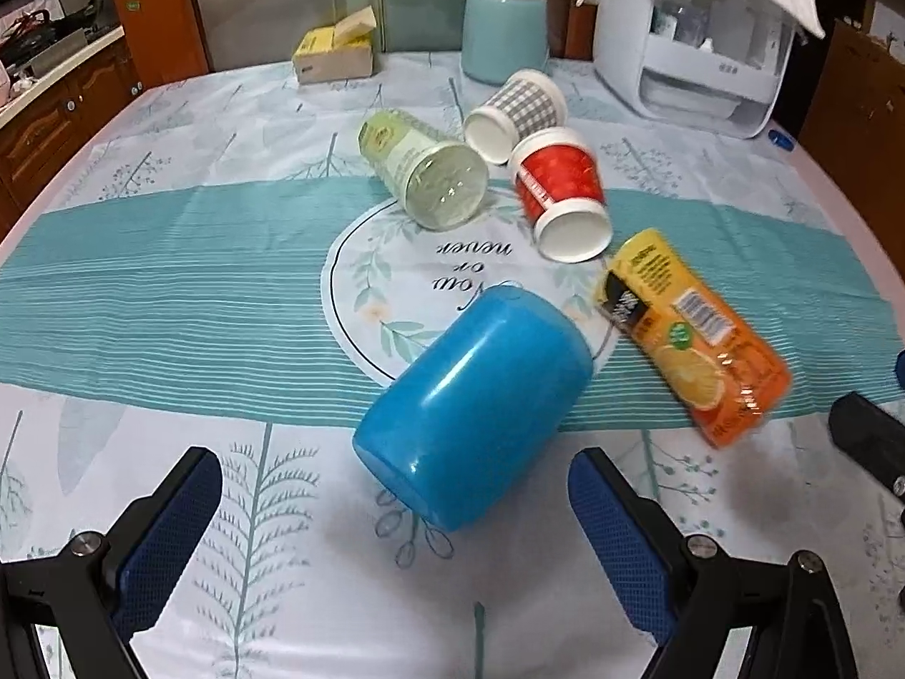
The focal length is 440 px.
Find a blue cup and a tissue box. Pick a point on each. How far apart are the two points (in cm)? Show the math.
Blue cup: pixel (458, 428), depth ~ 16.5 cm
Tissue box: pixel (331, 54), depth ~ 47.6 cm
Difference across the image ~ 40.2 cm
Depth difference = 47.6 - 16.5 = 31.1 cm
Distance = sqrt(difference across the image**2 + depth difference**2) = sqrt(40.2**2 + 31.1**2) = 50.8 cm
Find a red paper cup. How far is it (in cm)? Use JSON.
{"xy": [554, 167], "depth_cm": 26.5}
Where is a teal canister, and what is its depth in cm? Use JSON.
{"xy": [506, 14], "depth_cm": 39.6}
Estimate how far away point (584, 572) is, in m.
0.170
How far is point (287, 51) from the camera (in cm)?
60.1
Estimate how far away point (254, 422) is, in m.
0.229
